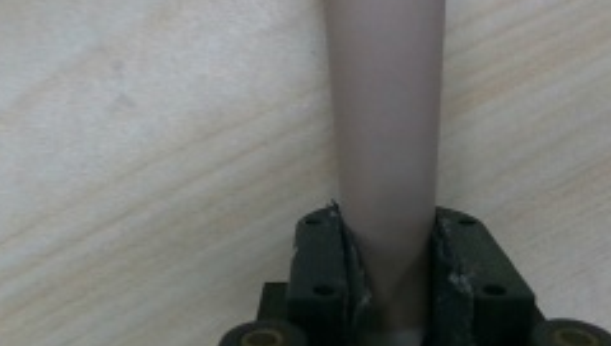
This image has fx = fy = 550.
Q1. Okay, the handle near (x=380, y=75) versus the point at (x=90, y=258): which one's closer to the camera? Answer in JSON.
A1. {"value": "handle near (x=380, y=75)"}

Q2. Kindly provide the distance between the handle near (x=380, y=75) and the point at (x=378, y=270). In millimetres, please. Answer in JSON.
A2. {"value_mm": 33}

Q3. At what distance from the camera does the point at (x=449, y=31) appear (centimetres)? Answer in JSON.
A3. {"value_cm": 11.4}

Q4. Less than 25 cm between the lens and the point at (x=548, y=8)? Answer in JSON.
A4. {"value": true}

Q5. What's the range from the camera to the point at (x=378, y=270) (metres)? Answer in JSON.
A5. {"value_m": 0.091}

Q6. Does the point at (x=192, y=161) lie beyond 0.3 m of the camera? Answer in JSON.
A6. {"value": false}

